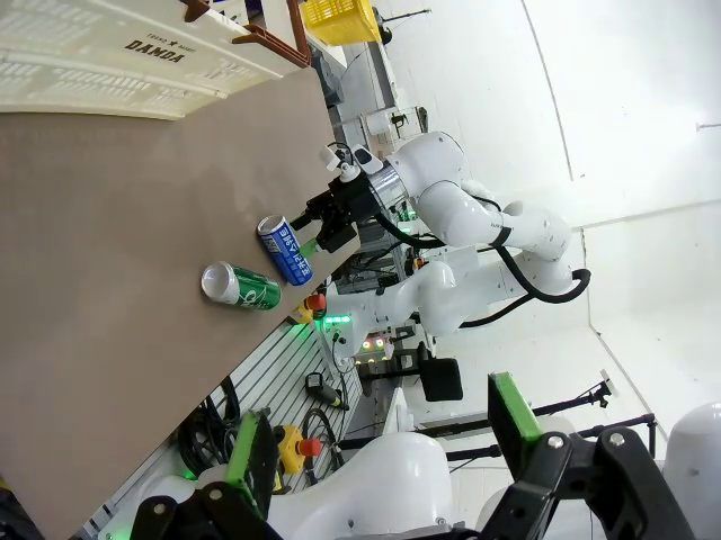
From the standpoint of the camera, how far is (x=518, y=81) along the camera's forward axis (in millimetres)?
4000

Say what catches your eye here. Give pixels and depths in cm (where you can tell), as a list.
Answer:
- yellow mesh basket [338, 17]
- cans [286, 249]: 68.4 cm

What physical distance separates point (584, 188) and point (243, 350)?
479.6cm

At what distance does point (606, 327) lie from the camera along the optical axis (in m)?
4.516

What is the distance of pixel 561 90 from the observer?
12.752 ft

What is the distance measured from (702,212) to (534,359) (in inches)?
115.60

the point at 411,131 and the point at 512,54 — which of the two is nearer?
the point at 411,131

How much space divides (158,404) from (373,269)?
3196mm

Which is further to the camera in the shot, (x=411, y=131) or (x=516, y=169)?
(x=516, y=169)

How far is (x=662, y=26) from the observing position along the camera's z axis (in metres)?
3.083

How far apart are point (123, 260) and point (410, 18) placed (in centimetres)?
484.9

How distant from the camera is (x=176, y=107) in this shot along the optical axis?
1.420 ft

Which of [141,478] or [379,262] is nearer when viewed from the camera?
[141,478]

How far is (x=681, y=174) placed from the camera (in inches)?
148.24

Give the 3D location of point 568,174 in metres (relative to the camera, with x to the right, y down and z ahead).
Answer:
(2.350, -1.385, 4.286)

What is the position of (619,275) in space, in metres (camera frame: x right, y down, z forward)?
(3.168, -0.215, 4.503)

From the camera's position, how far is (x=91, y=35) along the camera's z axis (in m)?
0.198

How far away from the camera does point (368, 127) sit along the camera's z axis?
3.107 m
